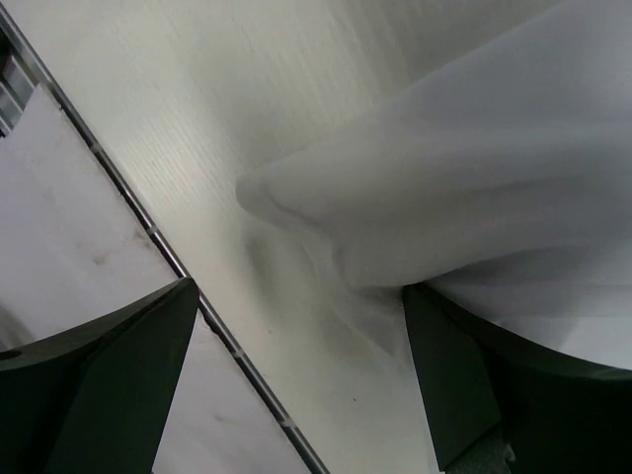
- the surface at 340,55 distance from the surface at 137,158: 0.126 metres
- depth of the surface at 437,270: 0.140 metres
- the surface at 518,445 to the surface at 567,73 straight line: 0.086 metres
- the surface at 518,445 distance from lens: 0.067 metres
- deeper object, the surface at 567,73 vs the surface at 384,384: the surface at 384,384
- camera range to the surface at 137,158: 0.196 metres
